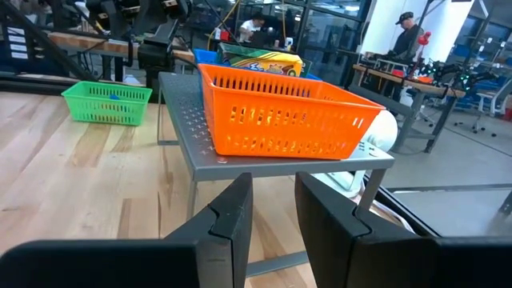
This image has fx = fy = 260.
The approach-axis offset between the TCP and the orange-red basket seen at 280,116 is 0.106m.
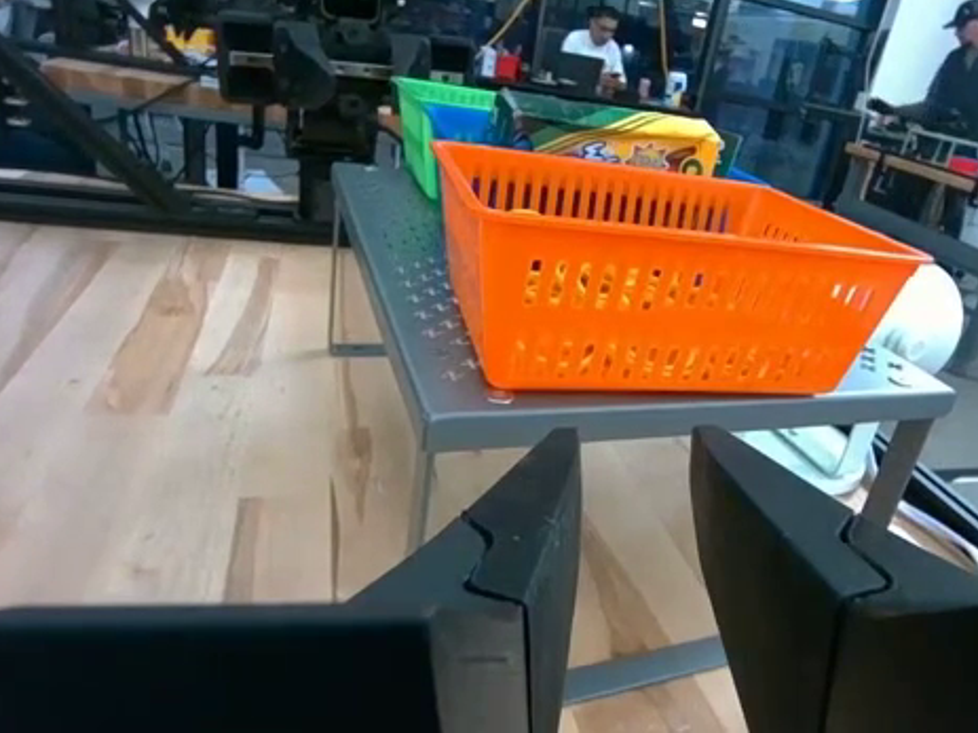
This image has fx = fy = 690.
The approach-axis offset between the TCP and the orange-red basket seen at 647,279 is 0.105m.
